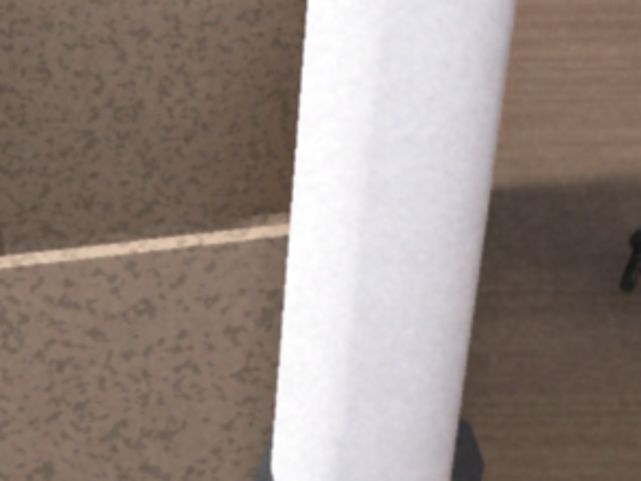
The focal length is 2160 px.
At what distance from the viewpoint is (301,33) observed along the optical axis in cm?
108.6

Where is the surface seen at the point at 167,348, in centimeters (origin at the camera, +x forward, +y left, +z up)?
(82.7, 5.8, -4.1)

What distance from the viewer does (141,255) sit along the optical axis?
0.804 metres

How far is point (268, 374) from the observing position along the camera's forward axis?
83.7 cm

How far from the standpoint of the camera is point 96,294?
2.662 ft

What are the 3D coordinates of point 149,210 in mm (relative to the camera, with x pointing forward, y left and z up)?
(1133, 89, 16)

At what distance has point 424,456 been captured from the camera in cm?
62.4

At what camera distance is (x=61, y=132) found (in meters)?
1.106

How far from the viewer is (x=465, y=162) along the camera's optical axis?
1.867 ft

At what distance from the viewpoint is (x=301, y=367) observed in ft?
2.014

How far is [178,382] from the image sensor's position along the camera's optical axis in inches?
32.90

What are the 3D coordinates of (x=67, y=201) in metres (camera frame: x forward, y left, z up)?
(1.127, 0.130, 0.020)
